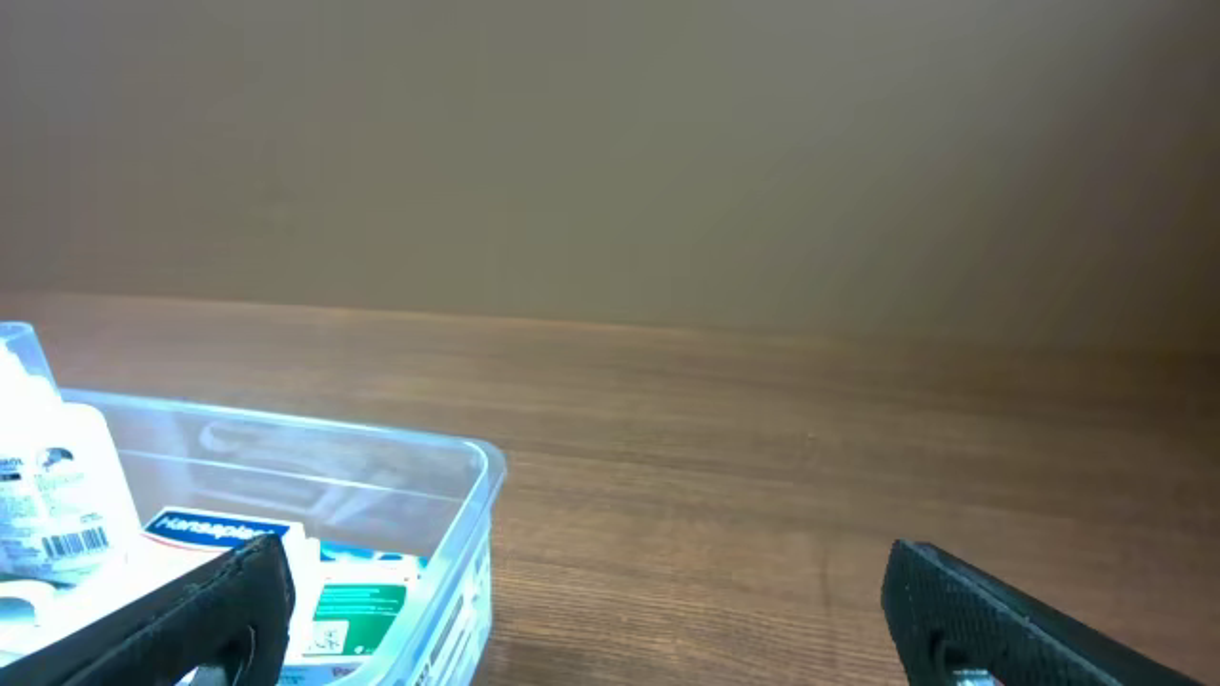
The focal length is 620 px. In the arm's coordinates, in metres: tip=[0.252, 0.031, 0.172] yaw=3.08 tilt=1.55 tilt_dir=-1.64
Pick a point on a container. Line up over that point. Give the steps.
Container: pixel (387, 488)
Spot straight below the gripper: below the picture
Error right in the picture ≈ -0.106 m
Error up in the picture ≈ 0.172 m
Picture right, in the arm's axes = (cos(yaw), sin(yaw)) = (cos(3.08), sin(3.08)) = (-0.998, 0.062)
Picture up, in the arm's axes = (-sin(yaw), cos(yaw)) = (-0.062, -0.998)
Move = error right × picture right + error up × picture up = -0.106 × (-0.998, 0.062) + 0.172 × (-0.062, -0.998) = (0.095, -0.178) m
Target = tip + move = (0.252, 0.031) + (0.095, -0.178) = (0.347, -0.147) m
Length of the move = √(0.095² + (-0.178)²) = 0.202 m
Already lined up (within 0.02 m)? 0.202 ≥ 0.02, so no
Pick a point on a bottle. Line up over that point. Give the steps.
Bottle: pixel (69, 523)
Spot straight below the gripper: below the picture
Error right in the picture ≈ -0.256 m
Error up in the picture ≈ 0.156 m
Picture right, in the arm's axes = (cos(yaw), sin(yaw)) = (cos(3.08), sin(3.08)) = (-0.998, 0.062)
Picture up, in the arm's axes = (-sin(yaw), cos(yaw)) = (-0.062, -0.998)
Move = error right × picture right + error up × picture up = -0.256 × (-0.998, 0.062) + 0.156 × (-0.062, -0.998) = (0.246, -0.172) m
Target = tip + move = (0.252, 0.031) + (0.246, -0.172) = (0.498, -0.141) m
Length of the move = √(0.246² + (-0.172)²) = 0.300 m
Already lined up (within 0.02 m)? 0.300 ≥ 0.02, so no
